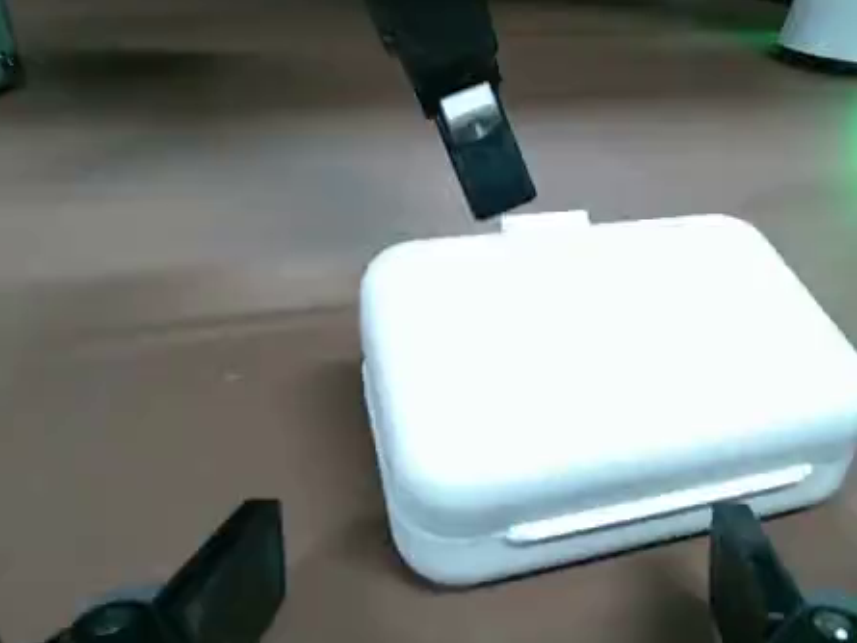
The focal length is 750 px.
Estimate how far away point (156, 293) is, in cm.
25.2
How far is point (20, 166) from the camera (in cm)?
35.1
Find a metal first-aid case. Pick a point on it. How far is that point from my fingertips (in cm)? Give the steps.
Where the fingertips would meet: at (501, 510), depth ≈ 15.6 cm
Metal first-aid case: at (582, 384), depth ≈ 15.3 cm
Forward = object depth - fingertip depth = 15.3 - 15.6 = -0.3 cm
Right of the fingertips ≈ 1.7 cm
Down from the fingertips ≈ -2.7 cm
Straight-line distance = sqrt(forward^2 + right^2 + down^2) = sqrt((-0.3)^2 + 1.7^2 + (-2.7)^2) = 3.2 cm
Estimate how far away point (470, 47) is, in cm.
18.9
